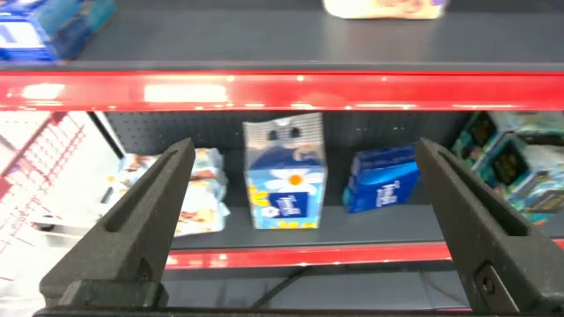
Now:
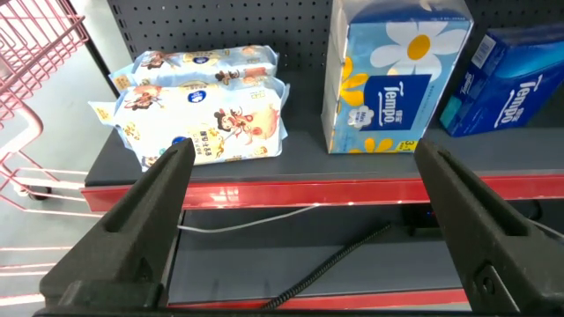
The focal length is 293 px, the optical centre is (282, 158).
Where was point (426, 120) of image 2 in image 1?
[315, 212]
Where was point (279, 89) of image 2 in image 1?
[215, 192]
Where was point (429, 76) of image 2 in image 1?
[308, 192]
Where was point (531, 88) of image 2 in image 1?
[393, 187]
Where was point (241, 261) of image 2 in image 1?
[211, 288]
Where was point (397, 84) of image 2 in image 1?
[288, 196]
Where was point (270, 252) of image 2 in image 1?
[234, 280]
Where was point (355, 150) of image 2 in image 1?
[273, 227]
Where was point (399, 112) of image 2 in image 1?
[296, 208]
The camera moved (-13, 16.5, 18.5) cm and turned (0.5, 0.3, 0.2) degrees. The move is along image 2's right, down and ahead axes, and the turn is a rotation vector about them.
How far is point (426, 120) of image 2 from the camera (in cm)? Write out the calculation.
Same point in image 1: (315, 212)
Lens distortion: small
Corrected for the turn = (315, 212) rotated by (-0.5, -0.3, -0.2) degrees = (314, 215)
Shift in x = 314 − 426 = -112 px
Pixels from centre = 314 − 282 = 32 px
Depth = (focal length × move right − pixels from centre × move ahead) / shift = (293 × (-13) − 32 × 18.5) / (-112) = (-3809 − 592) / (-112) = -4401 / (-112) = 39.3 cm
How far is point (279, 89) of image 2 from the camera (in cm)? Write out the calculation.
Same point in image 1: (215, 192)
Lens distortion: small
Corrected for the turn = (215, 192) rotated by (-0.5, -0.3, -0.2) degrees = (213, 195)
Shift in y = 195 − 89 = 106 px
Pixels from centre = 195 − 158 = 37 px
Depth = (focal length × move down − pixels from centre × move ahead) / shift = (293 × 16.5 − 37 × 18.5) / 106 = (4834.5 − 684.5) / 106 = 4150 / 106 = 39.2 cm
